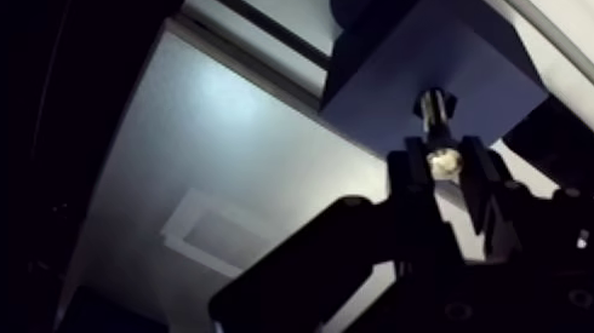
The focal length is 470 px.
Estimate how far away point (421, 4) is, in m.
0.177
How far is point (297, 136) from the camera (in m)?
0.294
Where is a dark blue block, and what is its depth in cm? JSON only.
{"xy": [426, 39], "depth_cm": 18.5}
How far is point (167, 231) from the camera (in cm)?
36.2
